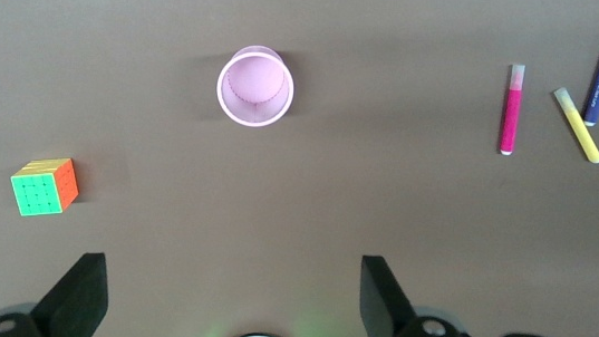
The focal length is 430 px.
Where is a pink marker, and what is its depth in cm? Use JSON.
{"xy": [517, 69], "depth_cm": 60.1}
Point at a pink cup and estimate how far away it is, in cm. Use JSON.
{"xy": [255, 87], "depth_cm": 59.7}
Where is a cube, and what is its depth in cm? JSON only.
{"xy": [46, 190], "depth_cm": 58.5}
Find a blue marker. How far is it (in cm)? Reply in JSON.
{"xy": [596, 100], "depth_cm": 60.3}
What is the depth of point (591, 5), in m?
0.58
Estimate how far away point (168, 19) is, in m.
0.58
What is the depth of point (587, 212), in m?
0.66
